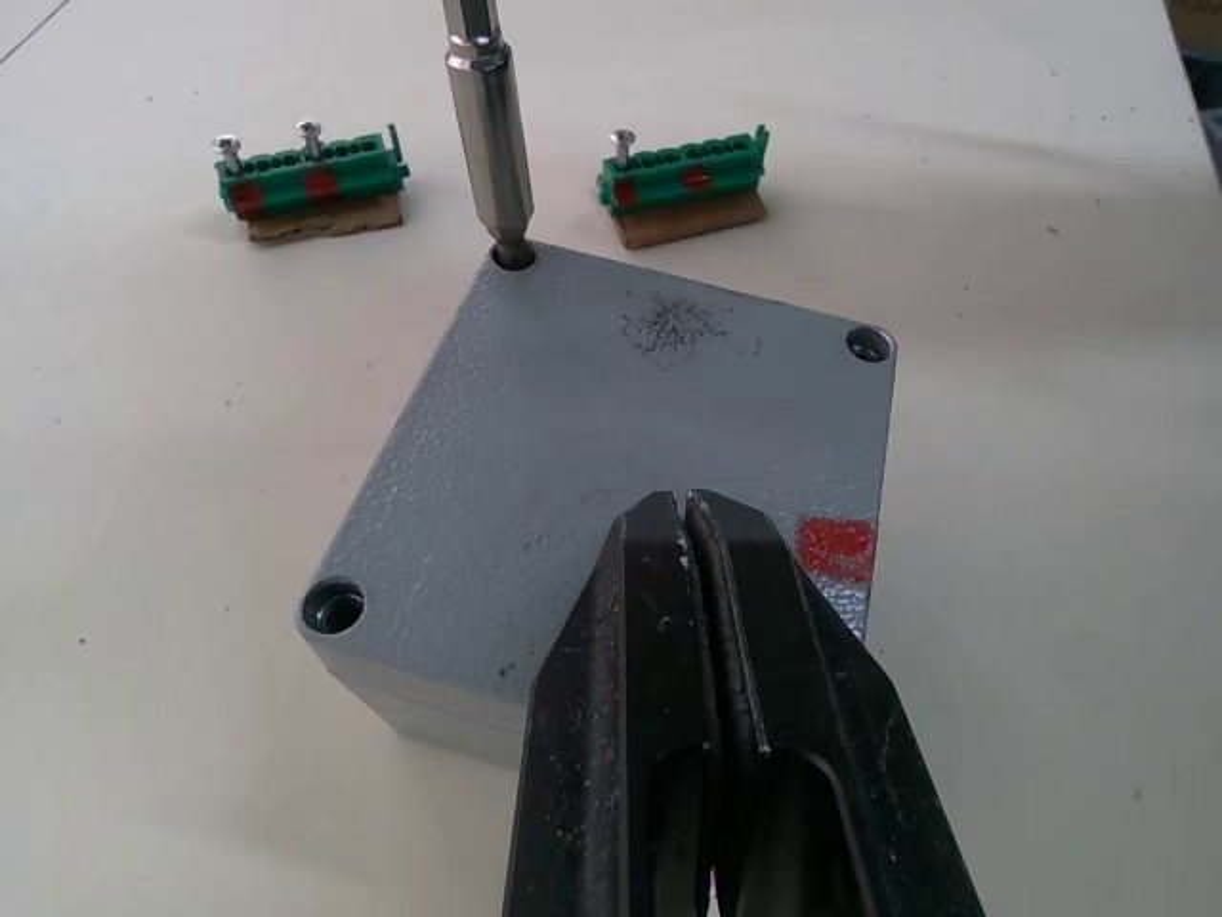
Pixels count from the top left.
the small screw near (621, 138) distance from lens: 19.8 centimeters
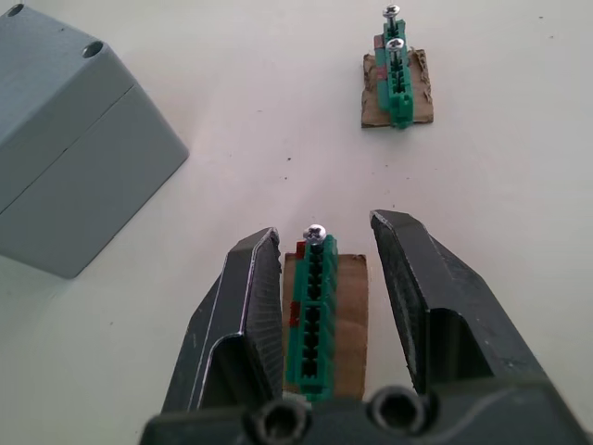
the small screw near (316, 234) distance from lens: 10.2 centimeters
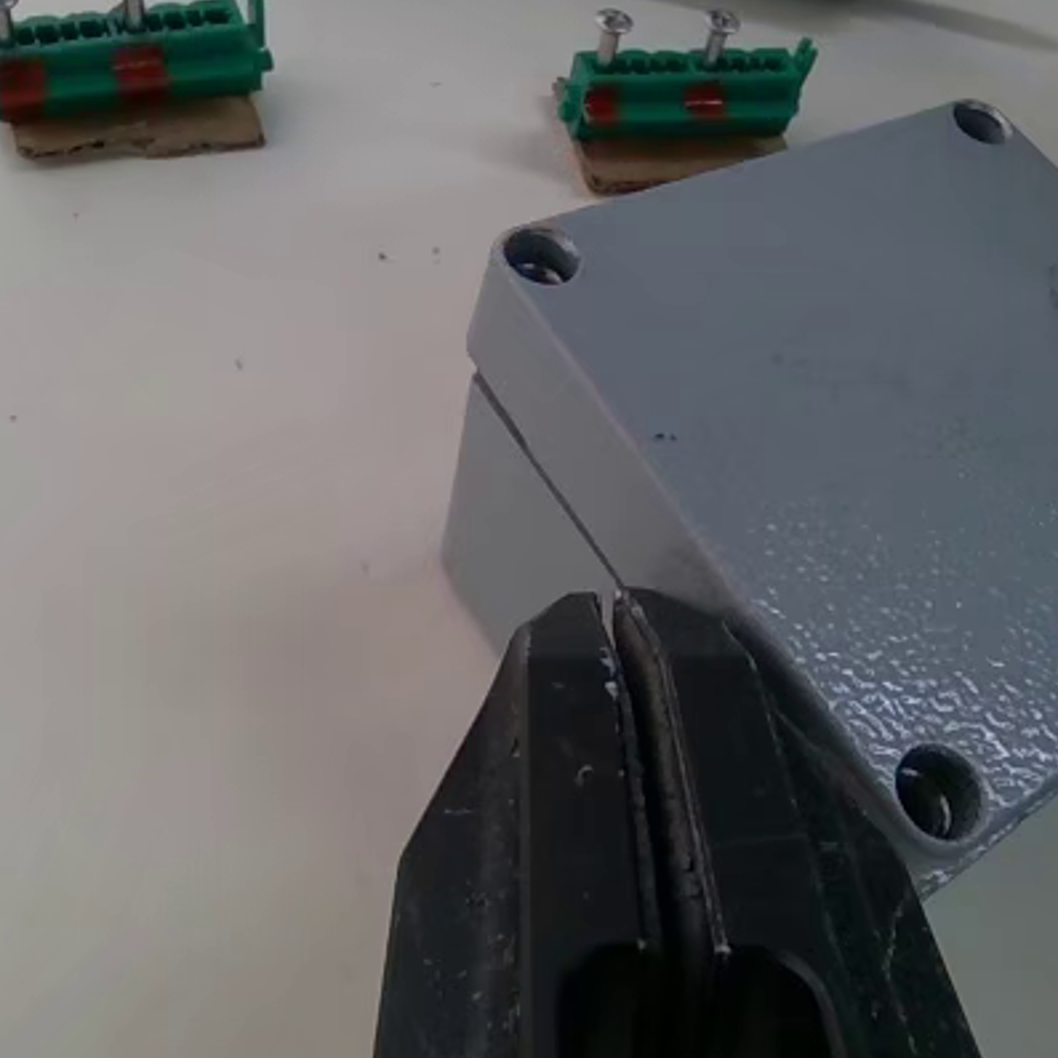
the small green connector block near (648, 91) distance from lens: 19.1 centimeters
